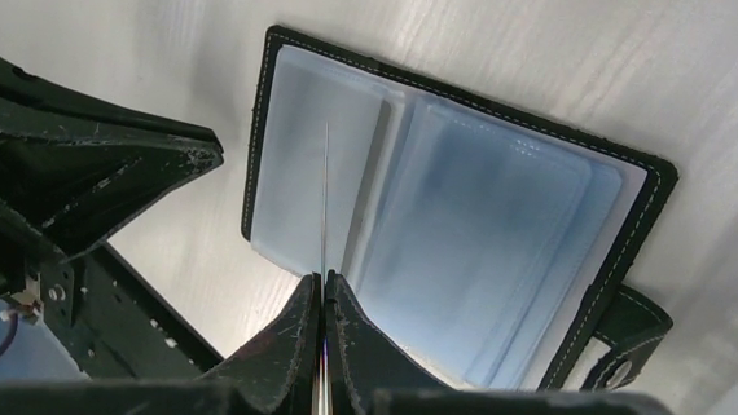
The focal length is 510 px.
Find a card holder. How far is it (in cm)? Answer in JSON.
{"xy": [488, 225], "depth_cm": 17.3}
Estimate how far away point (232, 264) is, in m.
0.273
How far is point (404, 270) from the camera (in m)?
0.197
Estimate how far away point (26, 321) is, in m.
0.460
